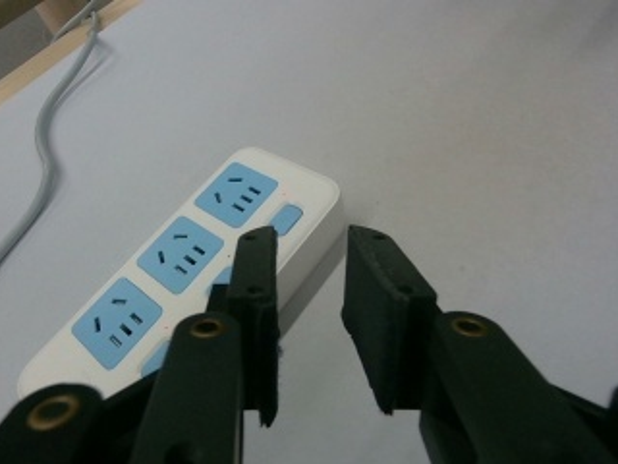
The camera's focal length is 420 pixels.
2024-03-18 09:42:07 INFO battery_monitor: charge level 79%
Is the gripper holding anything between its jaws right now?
No, the jaws are open with nothing between them.
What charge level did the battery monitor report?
The battery monitor reported a charge level of 79%.
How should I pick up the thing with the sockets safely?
Unplug it first, grip its sides
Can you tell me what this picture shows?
A black two-jaw gripper reaches over a pale surface where a white power strip with blue sockets lies, with a grey cable off to the left.
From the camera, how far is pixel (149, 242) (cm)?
20.9
